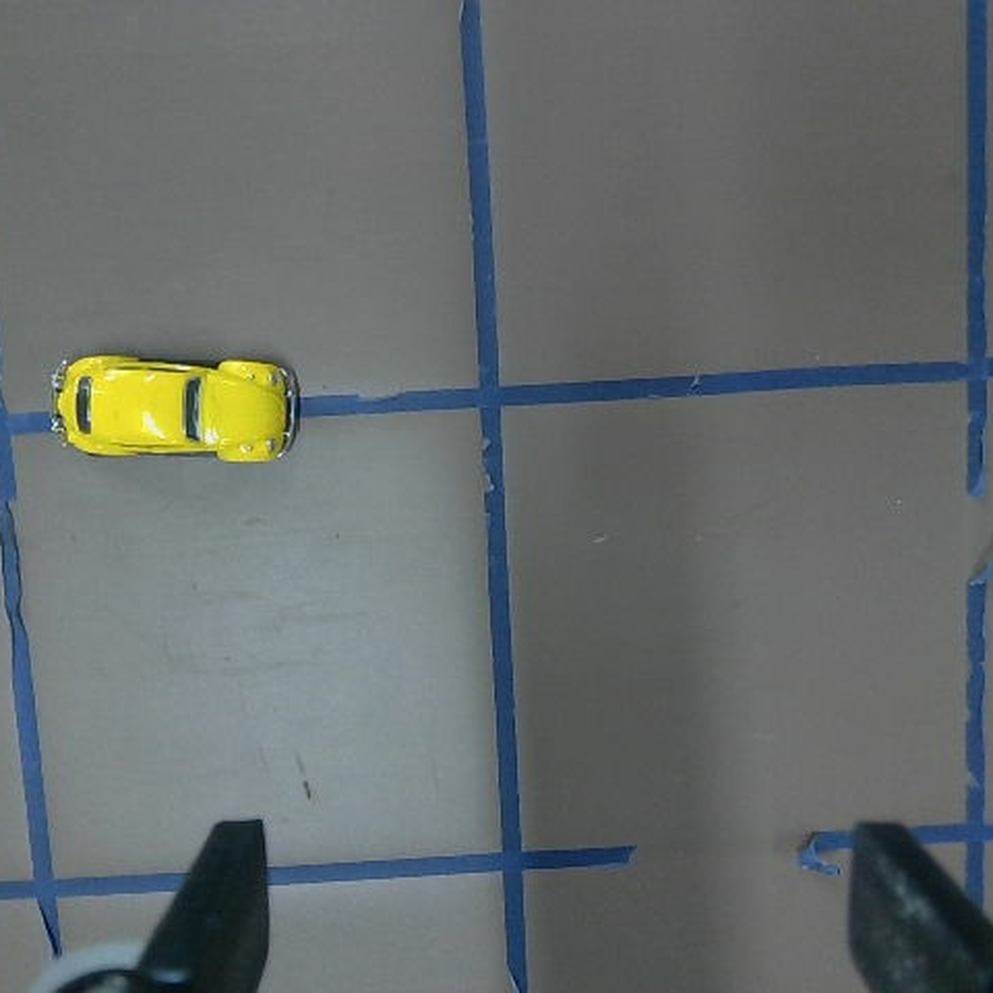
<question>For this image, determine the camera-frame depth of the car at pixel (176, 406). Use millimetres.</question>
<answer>438 mm.</answer>
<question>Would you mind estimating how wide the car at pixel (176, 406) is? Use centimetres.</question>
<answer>4 cm.</answer>
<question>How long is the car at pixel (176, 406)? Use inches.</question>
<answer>4 in.</answer>
